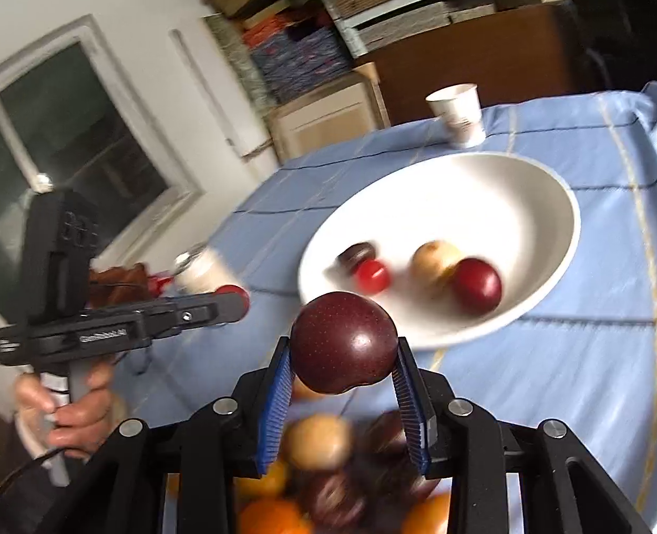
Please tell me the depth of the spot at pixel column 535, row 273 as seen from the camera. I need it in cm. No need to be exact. 20
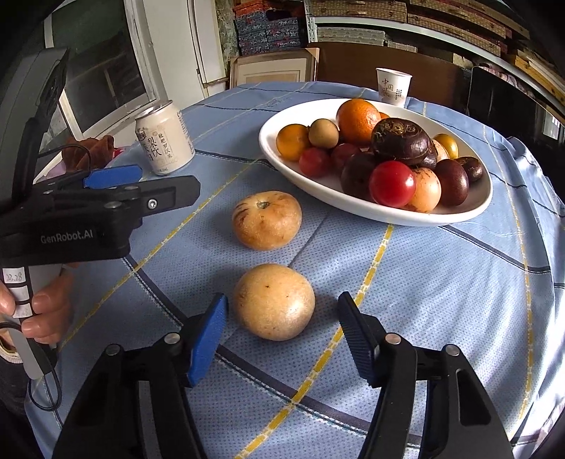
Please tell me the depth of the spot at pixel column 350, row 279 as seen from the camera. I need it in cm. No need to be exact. 13
